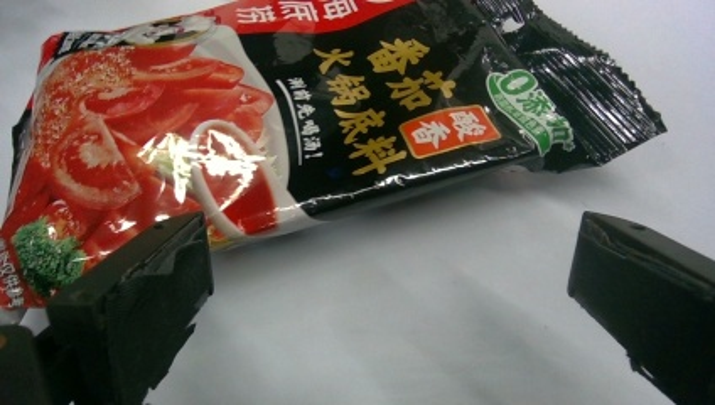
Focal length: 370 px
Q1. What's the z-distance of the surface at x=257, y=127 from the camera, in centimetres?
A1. In camera coordinates, the surface at x=257, y=127 has a depth of 13.4 centimetres.

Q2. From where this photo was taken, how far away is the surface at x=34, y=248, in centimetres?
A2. The distance from the camera to the surface at x=34, y=248 is 11.2 centimetres.

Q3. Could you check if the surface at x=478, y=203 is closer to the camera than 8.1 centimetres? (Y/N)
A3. N.

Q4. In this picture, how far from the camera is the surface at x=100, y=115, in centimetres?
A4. From where the picture was taken, the surface at x=100, y=115 is about 13.1 centimetres away.

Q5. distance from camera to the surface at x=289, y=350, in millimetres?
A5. The surface at x=289, y=350 sits 129 millimetres from the camera.

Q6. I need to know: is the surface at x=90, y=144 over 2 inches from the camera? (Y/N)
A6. Y.

